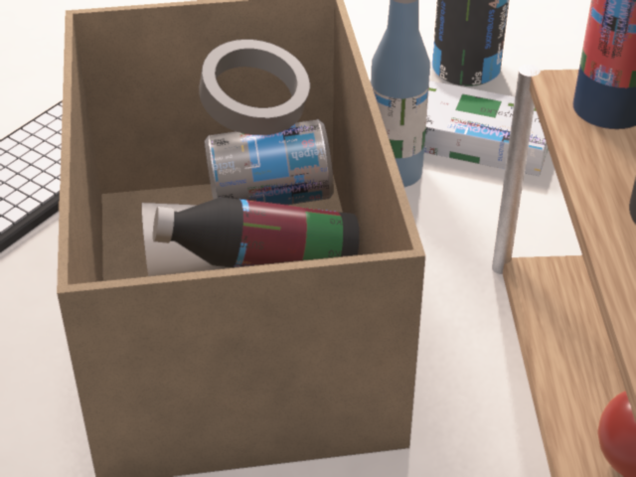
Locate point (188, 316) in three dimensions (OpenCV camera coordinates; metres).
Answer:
(-0.093, 0.056, 0.832)

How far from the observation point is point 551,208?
120.6 centimetres

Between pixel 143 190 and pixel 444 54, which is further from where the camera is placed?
pixel 444 54

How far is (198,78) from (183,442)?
0.387 metres

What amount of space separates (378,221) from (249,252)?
11.2 cm

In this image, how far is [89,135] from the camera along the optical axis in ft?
3.723

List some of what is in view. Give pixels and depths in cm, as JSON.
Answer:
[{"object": "can", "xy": [271, 165], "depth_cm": 103.5}]

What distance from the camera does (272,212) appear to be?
99.0cm

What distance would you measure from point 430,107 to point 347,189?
0.626ft

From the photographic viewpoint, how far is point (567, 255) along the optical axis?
1.131 metres

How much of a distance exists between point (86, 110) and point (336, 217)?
28.9 centimetres

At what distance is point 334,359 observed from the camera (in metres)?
0.885

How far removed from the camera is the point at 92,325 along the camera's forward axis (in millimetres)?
824

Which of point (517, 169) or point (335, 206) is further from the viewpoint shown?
point (335, 206)

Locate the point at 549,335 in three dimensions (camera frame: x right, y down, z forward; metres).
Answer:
(0.210, 0.088, 1.051)

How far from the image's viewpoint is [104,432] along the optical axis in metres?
0.903

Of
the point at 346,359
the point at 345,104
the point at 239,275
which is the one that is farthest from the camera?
the point at 345,104

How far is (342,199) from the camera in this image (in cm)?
118.8
